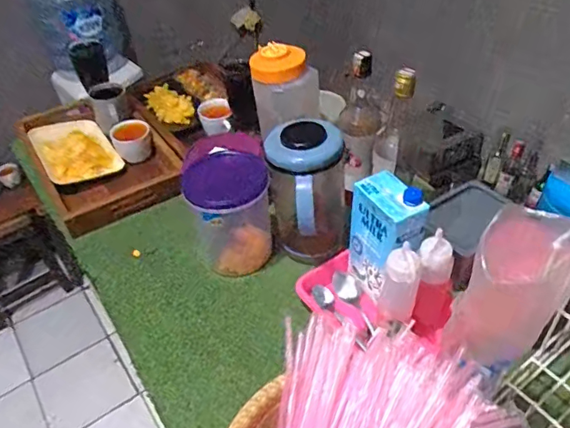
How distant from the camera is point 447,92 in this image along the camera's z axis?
198.8 centimetres

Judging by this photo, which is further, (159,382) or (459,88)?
(459,88)

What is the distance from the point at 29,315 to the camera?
2.074 m

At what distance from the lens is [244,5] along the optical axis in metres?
2.258

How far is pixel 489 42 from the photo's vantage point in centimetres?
187.7

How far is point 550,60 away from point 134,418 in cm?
194.2

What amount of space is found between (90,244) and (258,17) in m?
1.659

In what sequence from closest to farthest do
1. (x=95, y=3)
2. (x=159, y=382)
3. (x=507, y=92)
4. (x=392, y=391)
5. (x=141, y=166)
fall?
(x=392, y=391), (x=159, y=382), (x=141, y=166), (x=95, y=3), (x=507, y=92)

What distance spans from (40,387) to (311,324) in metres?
1.613

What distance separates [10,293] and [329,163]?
183.6 cm

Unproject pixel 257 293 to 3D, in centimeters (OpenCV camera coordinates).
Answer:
(-4.5, 13.0, 81.0)

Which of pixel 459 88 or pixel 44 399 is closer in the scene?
pixel 44 399

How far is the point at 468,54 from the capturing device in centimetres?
191.4

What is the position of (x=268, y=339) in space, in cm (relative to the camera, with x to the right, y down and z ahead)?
(-2.5, 18.7, 73.9)

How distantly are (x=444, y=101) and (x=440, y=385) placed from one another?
66.77 inches

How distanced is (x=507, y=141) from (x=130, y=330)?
5.605 ft

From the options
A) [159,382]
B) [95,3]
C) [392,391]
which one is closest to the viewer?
[392,391]

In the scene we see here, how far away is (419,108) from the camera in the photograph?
2015 mm

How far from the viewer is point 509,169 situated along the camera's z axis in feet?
6.547

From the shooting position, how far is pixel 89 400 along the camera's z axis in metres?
1.746

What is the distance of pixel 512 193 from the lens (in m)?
2.004

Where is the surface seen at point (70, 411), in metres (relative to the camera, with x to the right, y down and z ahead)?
(-0.747, 0.688, 1.728)

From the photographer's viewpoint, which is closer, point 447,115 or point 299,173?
point 299,173
